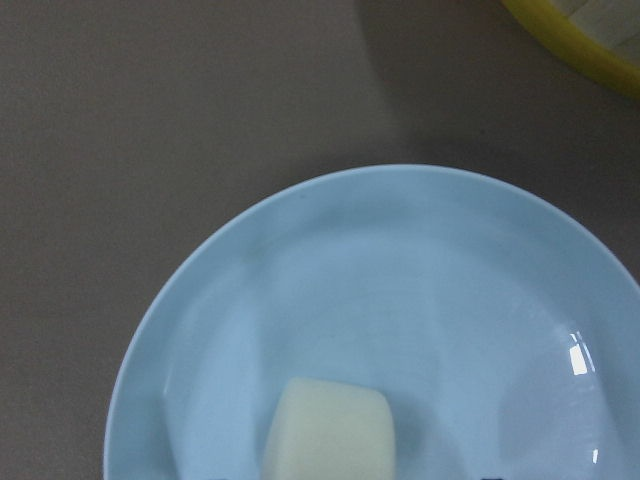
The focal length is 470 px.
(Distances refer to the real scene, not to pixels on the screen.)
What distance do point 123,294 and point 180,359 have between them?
0.031 metres

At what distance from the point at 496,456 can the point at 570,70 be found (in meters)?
0.138

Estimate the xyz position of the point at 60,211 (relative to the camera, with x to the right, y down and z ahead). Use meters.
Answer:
(-0.089, -0.011, 0.159)

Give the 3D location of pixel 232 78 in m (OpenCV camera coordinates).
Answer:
(-0.030, -0.057, 0.161)

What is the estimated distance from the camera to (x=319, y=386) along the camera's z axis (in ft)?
0.489

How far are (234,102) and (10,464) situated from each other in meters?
0.146

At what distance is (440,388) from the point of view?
6.30 inches

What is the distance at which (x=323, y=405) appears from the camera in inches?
5.56

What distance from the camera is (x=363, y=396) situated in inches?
5.74

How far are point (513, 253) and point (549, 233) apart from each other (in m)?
0.013

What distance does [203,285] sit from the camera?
147 millimetres

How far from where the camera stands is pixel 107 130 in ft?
0.522

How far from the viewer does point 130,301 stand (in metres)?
0.159

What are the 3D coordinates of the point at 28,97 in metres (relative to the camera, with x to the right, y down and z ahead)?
(-0.100, -0.050, 0.158)

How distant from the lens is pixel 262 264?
15.4cm

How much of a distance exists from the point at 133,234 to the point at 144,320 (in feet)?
0.118

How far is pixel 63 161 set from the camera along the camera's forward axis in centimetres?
15.9

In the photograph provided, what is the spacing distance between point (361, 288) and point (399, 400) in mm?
41
